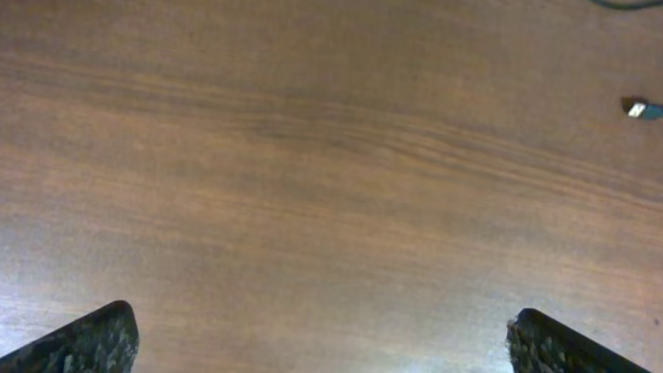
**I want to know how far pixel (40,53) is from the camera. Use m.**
Approximately 0.322 m.

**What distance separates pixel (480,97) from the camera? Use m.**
Maybe 0.371 m.

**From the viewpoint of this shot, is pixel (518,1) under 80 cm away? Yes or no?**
Yes

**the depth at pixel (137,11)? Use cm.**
Depth: 33.5 cm.

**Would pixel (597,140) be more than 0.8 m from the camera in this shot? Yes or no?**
No

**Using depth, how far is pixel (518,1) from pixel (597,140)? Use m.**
Looks like 0.158 m.

